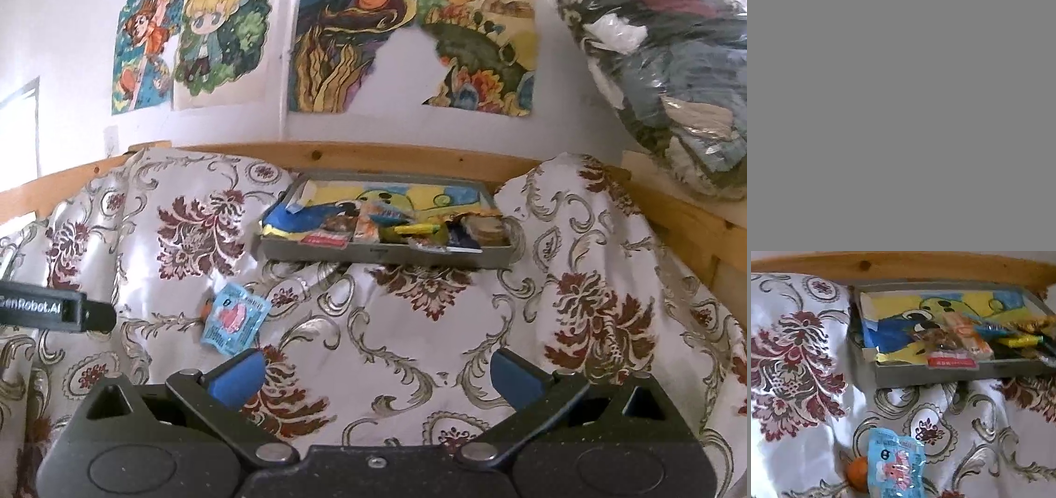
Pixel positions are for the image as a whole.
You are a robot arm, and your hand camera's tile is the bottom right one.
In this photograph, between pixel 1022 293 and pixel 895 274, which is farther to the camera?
pixel 1022 293

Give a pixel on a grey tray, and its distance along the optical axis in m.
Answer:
(936, 374), 0.404 m

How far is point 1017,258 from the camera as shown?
2.036ft

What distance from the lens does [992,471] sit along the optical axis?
0.341 m

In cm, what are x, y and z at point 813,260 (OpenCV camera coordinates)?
(-15.2, -20.8, 53.3)

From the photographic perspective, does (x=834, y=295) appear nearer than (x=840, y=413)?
No

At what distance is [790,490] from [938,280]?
474 mm

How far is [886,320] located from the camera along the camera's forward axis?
53.0cm

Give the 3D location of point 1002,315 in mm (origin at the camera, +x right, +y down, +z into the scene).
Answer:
(189, -113, 581)

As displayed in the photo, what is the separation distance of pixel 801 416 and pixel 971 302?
1.335ft

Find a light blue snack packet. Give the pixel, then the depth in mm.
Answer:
[896, 480], 291 mm

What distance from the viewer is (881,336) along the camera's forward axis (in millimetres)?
488

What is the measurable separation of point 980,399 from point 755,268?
1.419 ft

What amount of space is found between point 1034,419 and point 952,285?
32.2 centimetres

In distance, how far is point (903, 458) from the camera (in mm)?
311

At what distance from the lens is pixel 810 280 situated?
1.582 ft

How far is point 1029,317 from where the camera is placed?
0.587m

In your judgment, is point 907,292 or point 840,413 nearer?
point 840,413

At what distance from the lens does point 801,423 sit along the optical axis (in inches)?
12.70
